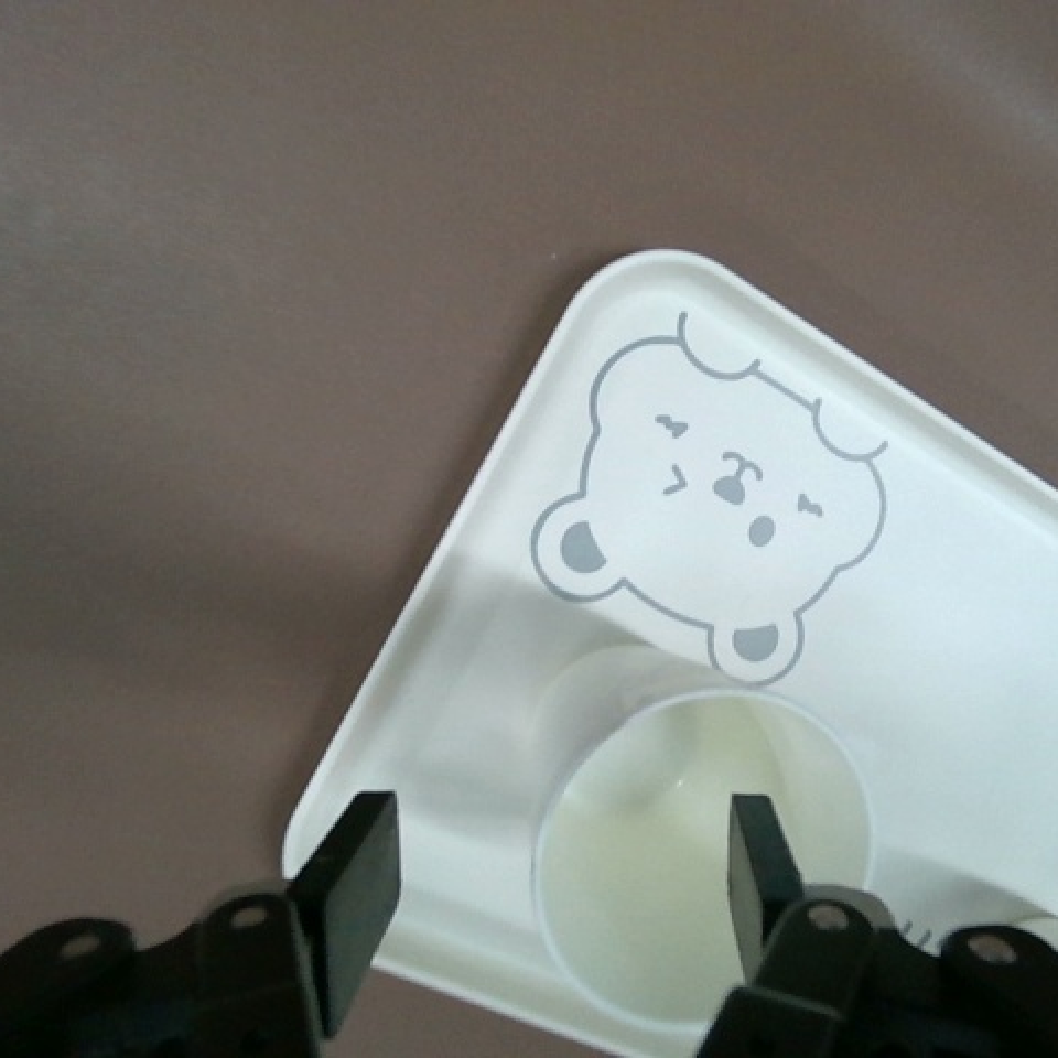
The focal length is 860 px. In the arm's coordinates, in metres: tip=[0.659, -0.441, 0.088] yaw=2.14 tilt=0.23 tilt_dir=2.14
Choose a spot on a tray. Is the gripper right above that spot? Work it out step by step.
Tray: pixel (704, 486)
Going straight down, the gripper lands at: (548, 827)
Error right in the image ≈ 0.059 m
Error up in the image ≈ 0.069 m
Image right, in the arm's axes = (cos(yaw), sin(yaw)) = (cos(2.14), sin(2.14)) = (-0.539, 0.842)
Image up, in the arm's axes = (-sin(yaw), cos(yaw)) = (-0.842, -0.539)
Move = error right × image right + error up × image up = 0.059 × (-0.539, 0.842) + 0.069 × (-0.842, -0.539) = (-0.090, 0.012) m
New position = tip + move = (0.659, -0.441) + (-0.090, 0.012) = (0.569, -0.429) m
Length of the move = √((-0.090)² + 0.012²) = 0.091 m
Lined up (within 0.02 m)? 0.091 ≥ 0.02, so no
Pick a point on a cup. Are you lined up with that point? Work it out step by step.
Cup: pixel (611, 726)
Going straight down, the gripper lands at: (548, 827)
Error right in the image ≈ 0.014 m
Error up in the image ≈ 0.021 m
Image right, in the arm's axes = (cos(yaw), sin(yaw)) = (cos(2.14), sin(2.14)) = (-0.539, 0.842)
Image up, in the arm's axes = (-sin(yaw), cos(yaw)) = (-0.842, -0.539)
Move = error right × image right + error up × image up = 0.014 × (-0.539, 0.842) + 0.021 × (-0.842, -0.539) = (-0.025, 0.000) m
New position = tip + move = (0.659, -0.441) + (-0.025, 0.000) = (0.634, -0.441) m
Length of the move = √((-0.025)² + 0.000²) = 0.025 m
Lined up (within 0.02 m)? 0.025 ≥ 0.02, so no
